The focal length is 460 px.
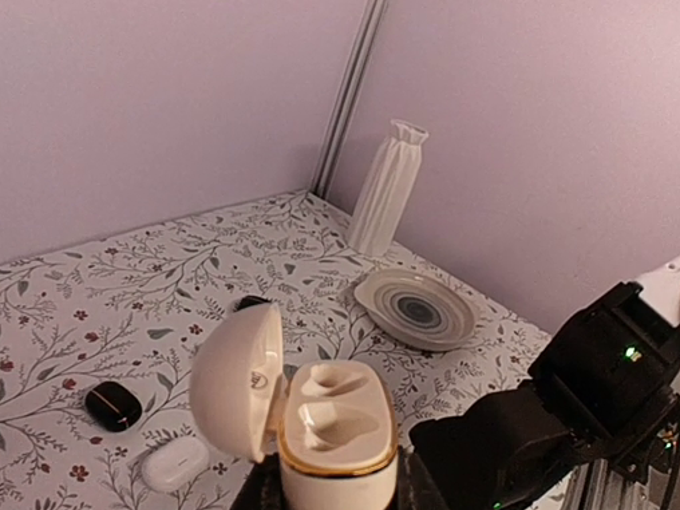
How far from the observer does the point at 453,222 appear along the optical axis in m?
0.880

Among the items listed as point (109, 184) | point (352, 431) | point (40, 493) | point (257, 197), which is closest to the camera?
point (352, 431)

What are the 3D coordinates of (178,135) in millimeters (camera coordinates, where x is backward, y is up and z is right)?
(-650, 180, -246)

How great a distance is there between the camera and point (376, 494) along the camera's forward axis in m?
0.071

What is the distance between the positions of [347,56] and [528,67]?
1.203 feet

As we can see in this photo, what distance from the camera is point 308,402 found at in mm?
82

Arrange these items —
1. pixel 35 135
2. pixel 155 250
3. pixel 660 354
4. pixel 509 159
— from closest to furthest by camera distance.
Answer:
pixel 660 354
pixel 35 135
pixel 155 250
pixel 509 159

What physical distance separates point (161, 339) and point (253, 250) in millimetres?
259

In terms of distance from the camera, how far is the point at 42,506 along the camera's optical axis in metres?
0.278

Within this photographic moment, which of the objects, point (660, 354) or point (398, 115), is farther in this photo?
point (398, 115)

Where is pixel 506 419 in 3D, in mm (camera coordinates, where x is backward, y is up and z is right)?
(-201, -80, 80)

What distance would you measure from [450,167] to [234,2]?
0.498 m

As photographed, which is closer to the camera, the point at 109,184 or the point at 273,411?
the point at 273,411

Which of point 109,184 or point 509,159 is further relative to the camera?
point 509,159

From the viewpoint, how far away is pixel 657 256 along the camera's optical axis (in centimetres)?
66.3

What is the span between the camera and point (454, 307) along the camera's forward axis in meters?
0.731

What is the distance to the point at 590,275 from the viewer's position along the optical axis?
2.437 ft

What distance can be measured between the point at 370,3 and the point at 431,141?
315mm

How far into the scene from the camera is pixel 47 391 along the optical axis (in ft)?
1.227

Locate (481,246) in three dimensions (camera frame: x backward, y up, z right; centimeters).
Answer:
(-85.9, 1.5, 27.4)

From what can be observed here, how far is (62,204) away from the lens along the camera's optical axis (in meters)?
0.537

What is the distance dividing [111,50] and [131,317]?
334 millimetres

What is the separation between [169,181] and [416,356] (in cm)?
46.0
